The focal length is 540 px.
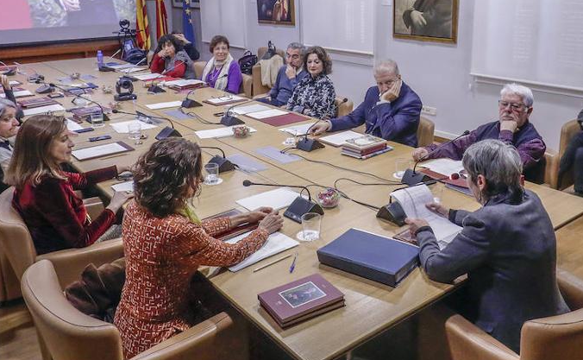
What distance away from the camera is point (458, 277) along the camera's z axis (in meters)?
1.83

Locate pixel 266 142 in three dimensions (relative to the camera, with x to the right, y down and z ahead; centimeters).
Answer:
(-15, -25, 349)

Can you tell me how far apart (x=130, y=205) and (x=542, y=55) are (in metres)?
4.06

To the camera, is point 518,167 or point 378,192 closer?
point 518,167

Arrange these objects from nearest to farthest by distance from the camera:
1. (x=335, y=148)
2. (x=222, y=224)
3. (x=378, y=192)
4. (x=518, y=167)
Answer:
1. (x=518, y=167)
2. (x=222, y=224)
3. (x=378, y=192)
4. (x=335, y=148)

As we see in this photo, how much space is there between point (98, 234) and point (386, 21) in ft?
14.5

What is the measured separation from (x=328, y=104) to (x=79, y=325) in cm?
318

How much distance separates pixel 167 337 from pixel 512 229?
1185 millimetres

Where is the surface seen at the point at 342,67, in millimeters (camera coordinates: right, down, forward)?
(677, -1459, 6846)

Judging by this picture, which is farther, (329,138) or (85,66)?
(85,66)

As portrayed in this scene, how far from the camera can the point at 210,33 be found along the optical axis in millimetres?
9357

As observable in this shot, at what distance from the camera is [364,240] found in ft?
6.71

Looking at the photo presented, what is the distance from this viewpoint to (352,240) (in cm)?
205

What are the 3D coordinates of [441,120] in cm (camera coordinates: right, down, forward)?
(167, -66, 578)

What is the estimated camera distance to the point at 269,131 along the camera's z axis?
3.74 m

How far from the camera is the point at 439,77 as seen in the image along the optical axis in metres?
5.63

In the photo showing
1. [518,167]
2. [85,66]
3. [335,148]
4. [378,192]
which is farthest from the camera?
[85,66]

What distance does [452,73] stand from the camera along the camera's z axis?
216 inches

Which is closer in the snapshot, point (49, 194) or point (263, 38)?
point (49, 194)

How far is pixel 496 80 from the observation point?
16.6 ft

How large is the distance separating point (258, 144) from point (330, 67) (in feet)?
4.38

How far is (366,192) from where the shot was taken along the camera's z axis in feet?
8.54

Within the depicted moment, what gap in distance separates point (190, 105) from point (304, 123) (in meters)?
1.14
